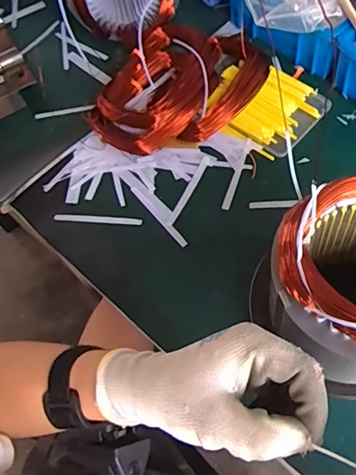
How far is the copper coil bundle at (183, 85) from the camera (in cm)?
60.4
